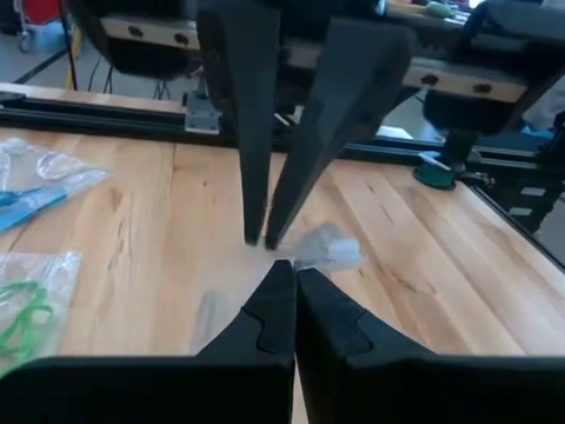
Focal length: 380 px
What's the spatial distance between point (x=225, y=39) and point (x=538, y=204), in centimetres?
76.2 cm
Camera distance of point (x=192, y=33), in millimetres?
156 mm
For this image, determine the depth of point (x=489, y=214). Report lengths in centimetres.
54.6 cm
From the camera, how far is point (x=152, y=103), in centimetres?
65.4 cm
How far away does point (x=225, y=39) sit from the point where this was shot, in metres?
0.132 m
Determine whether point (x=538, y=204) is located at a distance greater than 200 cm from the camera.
nope
